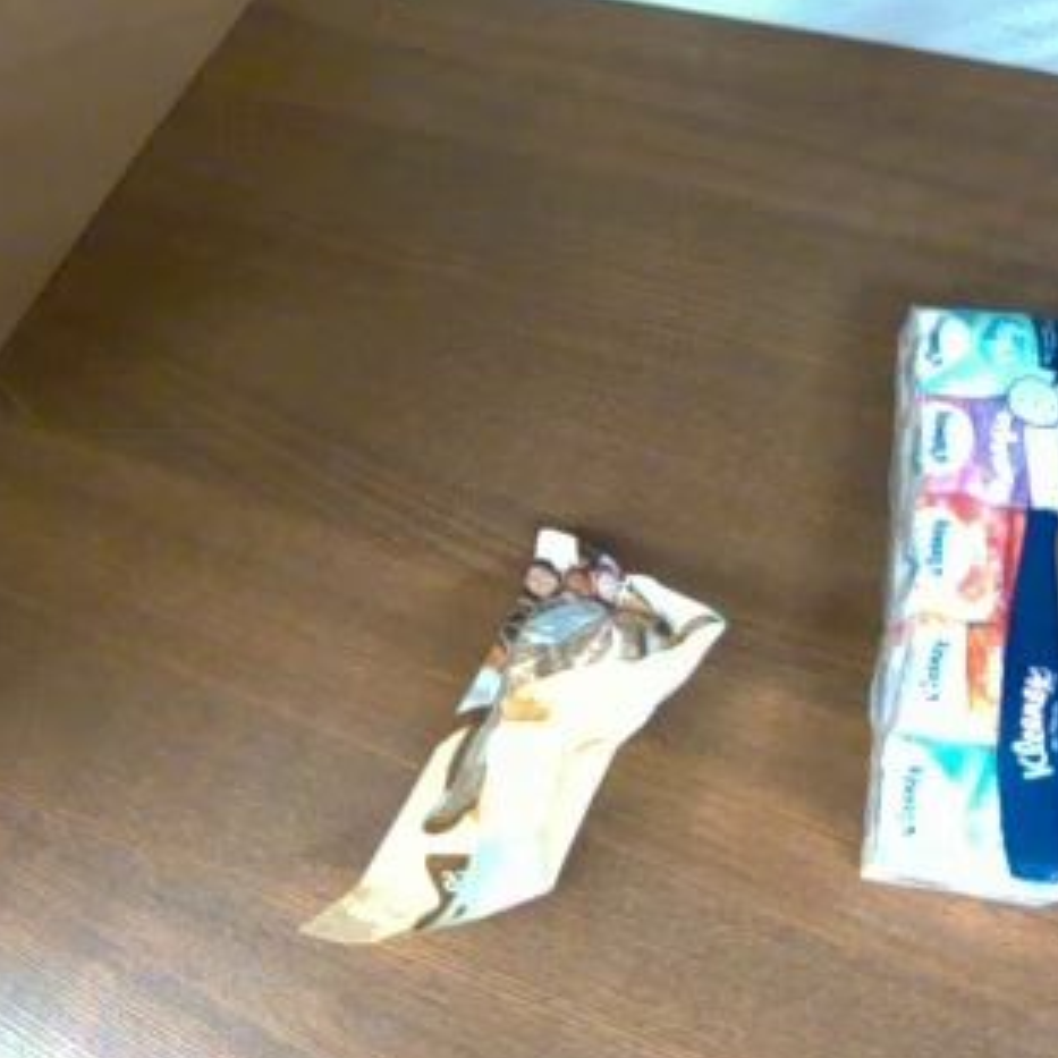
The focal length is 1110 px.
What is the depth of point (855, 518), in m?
0.551
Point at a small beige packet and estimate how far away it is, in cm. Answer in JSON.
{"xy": [607, 637], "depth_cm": 48.1}
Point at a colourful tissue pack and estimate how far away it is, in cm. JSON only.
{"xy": [967, 797], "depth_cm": 42.9}
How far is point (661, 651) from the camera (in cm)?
47.0
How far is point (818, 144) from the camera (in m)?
0.665
